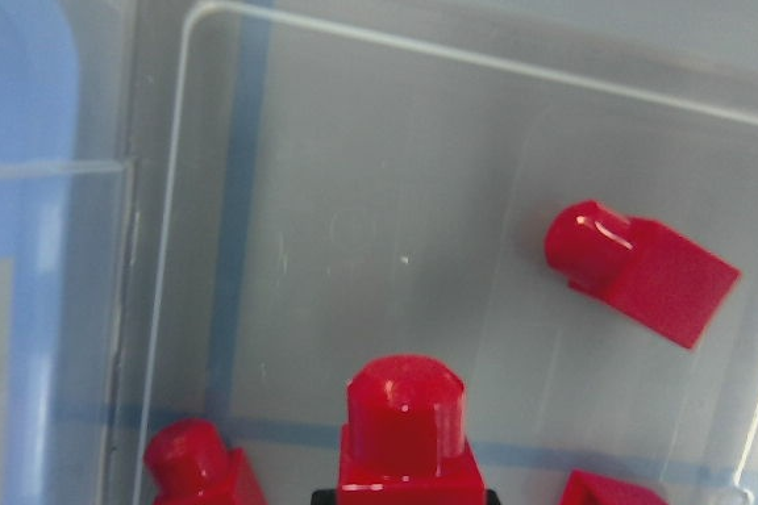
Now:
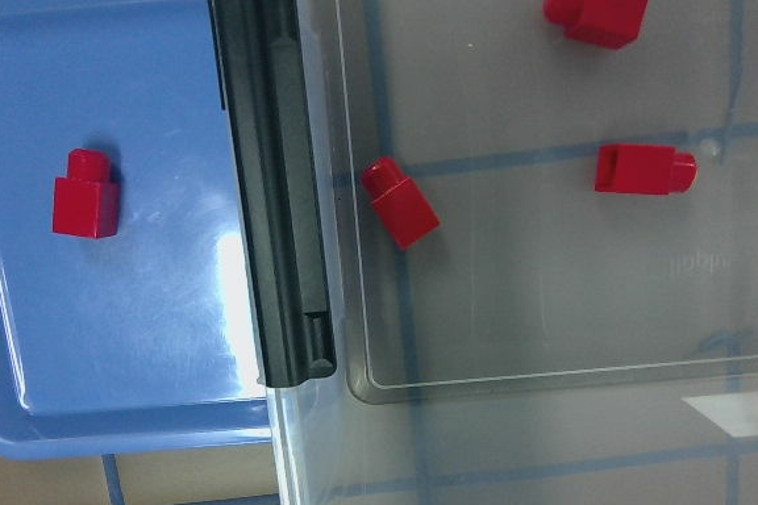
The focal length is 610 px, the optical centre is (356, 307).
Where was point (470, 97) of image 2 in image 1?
[383, 339]
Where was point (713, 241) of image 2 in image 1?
out of view
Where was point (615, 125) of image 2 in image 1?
[603, 438]
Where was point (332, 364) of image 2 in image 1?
out of view
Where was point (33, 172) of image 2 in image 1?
out of view
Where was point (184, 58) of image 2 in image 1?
out of view
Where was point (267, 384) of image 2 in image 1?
out of view
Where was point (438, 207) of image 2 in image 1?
[288, 498]
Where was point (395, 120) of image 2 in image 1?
[244, 344]
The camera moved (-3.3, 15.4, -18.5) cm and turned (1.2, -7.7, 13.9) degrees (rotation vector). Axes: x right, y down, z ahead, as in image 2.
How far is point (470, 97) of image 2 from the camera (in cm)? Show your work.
Match in image 1: (383, 339)
Lens distortion: small
Without the rotation = (383, 339) rotated by (-1.2, 7.7, -13.9) degrees = (474, 335)
Shift in y = 335 − 97 = 238 px
Pixels from centre = 335 − 307 = 28 px
Depth = (focal length × move down − pixels from centre × move ahead) ÷ shift = (610 × 15.4 − 28 × (-18.5)) ÷ 238 = (9394 − (-518)) ÷ 238 = 9912 ÷ 238 = 41.6 cm
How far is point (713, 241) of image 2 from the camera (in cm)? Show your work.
Match in image 1: out of view, so can't triangulate
Estimated depth ≈ 43.2 cm
